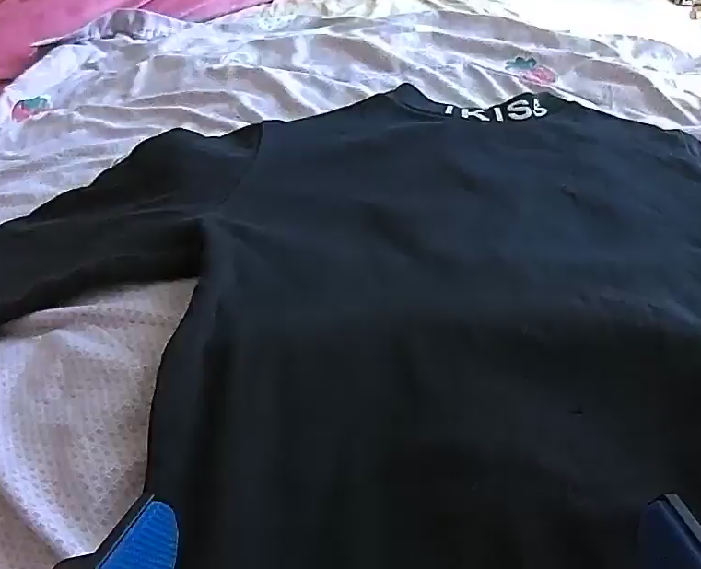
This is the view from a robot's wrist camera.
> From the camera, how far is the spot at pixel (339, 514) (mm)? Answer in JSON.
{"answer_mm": 200}
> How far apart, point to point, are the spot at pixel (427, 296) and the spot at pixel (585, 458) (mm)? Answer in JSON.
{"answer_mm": 110}
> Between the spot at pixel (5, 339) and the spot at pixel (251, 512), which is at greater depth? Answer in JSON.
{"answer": "spot at pixel (5, 339)"}
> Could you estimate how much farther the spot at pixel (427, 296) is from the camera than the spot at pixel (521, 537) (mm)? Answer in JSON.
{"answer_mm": 87}
